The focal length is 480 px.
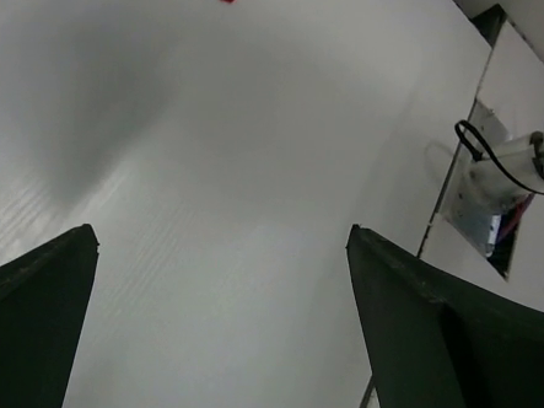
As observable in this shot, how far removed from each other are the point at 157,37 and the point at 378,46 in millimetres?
284

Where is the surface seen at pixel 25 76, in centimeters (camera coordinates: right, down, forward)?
(-17.9, -9.2, 33.3)

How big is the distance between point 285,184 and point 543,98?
53.3 centimetres

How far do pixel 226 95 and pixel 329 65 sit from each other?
5.61 inches

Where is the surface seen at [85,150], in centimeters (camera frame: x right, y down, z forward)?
(-13.8, -3.9, 34.6)

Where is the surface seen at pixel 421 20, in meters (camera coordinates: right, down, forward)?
(0.198, -0.243, 0.636)

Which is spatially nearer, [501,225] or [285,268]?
[285,268]

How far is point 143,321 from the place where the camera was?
1.123ft

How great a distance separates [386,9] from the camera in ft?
1.961

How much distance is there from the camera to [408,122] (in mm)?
566

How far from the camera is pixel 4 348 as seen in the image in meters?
0.092

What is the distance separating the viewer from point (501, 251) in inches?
23.54

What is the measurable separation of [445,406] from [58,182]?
12.13 inches

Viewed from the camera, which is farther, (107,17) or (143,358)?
(107,17)

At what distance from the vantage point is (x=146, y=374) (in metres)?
0.336

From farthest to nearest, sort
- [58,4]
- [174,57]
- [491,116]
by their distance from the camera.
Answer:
[491,116]
[174,57]
[58,4]

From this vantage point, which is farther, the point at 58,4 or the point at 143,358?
the point at 58,4

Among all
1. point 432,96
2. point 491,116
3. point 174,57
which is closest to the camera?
point 174,57

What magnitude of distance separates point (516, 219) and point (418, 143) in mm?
177

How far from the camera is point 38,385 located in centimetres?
10.8

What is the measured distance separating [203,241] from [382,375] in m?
0.274

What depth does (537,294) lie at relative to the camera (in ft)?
2.024

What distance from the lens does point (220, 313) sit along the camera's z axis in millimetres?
377
